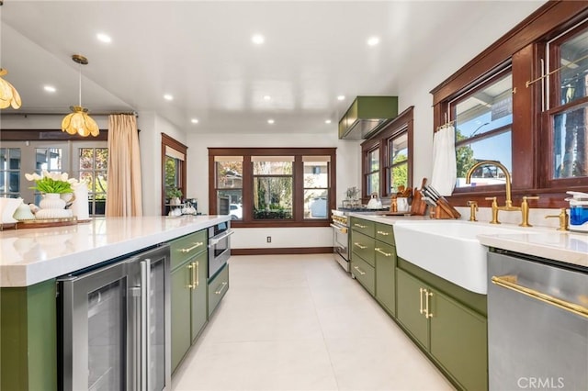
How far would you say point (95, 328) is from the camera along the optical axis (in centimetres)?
96

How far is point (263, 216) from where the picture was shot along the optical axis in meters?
5.80

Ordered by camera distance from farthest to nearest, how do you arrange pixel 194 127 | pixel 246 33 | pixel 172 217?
pixel 194 127
pixel 172 217
pixel 246 33

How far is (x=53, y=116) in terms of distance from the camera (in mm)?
4496

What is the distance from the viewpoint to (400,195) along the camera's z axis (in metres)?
3.44

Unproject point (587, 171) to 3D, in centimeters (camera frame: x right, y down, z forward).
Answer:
(164, -14, 148)

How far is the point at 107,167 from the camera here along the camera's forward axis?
13.5 feet

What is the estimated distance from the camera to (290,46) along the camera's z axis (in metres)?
2.44

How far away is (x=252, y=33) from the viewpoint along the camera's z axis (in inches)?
88.7

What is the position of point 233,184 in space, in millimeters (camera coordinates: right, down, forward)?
(-1321, -232, 5816)

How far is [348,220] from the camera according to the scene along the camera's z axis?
4.00 meters

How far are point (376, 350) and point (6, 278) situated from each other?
82.3 inches

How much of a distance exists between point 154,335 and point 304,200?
4625 mm

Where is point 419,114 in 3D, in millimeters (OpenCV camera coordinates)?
(1484, -962, 3135)

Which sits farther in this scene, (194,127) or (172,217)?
(194,127)

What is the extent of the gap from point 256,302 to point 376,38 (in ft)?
9.41

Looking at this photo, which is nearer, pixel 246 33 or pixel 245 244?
pixel 246 33

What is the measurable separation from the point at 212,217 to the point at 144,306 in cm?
158

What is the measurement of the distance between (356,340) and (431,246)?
1.08m

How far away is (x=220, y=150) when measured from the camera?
18.7 feet

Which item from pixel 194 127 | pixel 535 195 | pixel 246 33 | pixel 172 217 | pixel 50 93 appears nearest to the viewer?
pixel 535 195

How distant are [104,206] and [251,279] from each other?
2.81 meters
